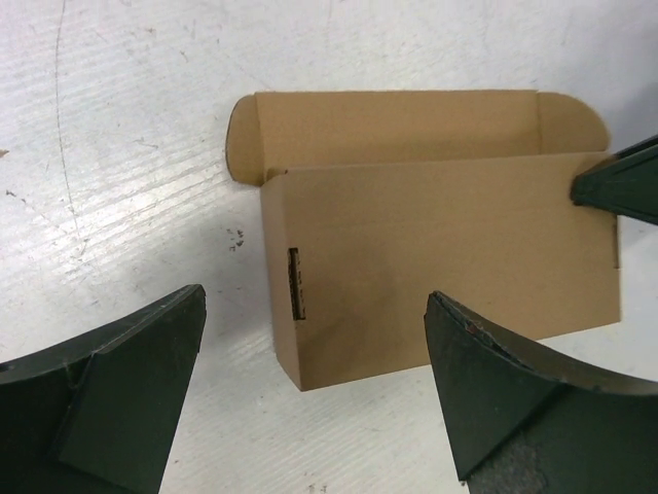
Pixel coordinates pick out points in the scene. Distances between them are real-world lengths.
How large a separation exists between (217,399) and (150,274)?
0.074 meters

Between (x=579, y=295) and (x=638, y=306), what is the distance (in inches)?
5.01

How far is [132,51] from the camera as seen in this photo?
0.188m

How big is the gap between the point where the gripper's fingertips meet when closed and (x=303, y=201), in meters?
0.040

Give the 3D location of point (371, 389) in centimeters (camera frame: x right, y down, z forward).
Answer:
(2.6, 8.0, 23.5)

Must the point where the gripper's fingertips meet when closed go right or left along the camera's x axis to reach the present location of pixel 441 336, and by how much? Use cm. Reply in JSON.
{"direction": "right", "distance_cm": 4.1}

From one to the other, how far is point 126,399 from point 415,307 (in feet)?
0.401

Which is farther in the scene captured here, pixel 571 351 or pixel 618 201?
pixel 571 351

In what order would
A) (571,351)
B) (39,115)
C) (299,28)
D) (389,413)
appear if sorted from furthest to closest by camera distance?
(571,351), (389,413), (299,28), (39,115)

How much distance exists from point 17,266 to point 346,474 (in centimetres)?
20.3

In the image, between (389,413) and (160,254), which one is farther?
(389,413)

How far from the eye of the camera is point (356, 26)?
0.710 feet

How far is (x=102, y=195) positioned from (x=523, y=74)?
0.818ft

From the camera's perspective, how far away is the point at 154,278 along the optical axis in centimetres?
19.8

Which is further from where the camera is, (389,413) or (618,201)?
(389,413)

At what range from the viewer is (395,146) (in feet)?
0.743

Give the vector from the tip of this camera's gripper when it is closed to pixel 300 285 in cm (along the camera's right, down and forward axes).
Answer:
(-0.6, -0.3, 1.6)

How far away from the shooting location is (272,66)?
0.676 feet

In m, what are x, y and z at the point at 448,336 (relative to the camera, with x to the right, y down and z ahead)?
(0.036, 0.025, 0.118)

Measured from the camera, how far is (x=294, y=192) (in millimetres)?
163

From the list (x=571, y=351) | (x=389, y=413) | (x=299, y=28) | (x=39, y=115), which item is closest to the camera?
(x=39, y=115)

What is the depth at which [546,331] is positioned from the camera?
20.1 cm

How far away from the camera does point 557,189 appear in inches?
7.82

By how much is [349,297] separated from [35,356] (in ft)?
0.368

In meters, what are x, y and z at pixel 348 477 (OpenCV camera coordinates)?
(0.012, 0.132, 0.235)

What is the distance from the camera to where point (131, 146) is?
191 millimetres

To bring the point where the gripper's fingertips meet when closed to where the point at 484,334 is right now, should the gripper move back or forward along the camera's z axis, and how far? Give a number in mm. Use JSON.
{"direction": "back", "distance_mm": 52}
